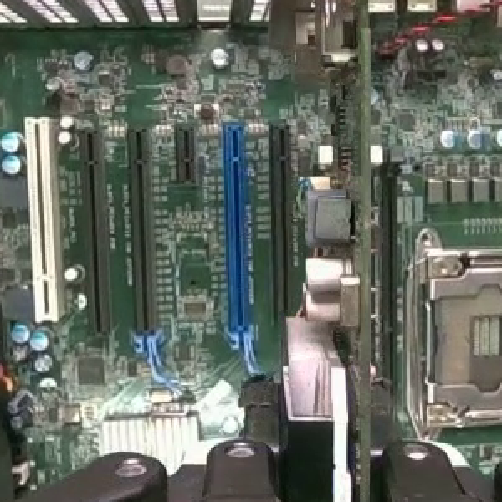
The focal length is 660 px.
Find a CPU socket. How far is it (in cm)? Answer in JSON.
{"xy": [484, 310], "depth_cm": 30.6}
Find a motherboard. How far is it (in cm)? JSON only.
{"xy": [156, 211], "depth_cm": 29.2}
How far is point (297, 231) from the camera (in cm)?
29.5
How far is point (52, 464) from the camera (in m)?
0.29
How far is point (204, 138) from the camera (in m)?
0.29
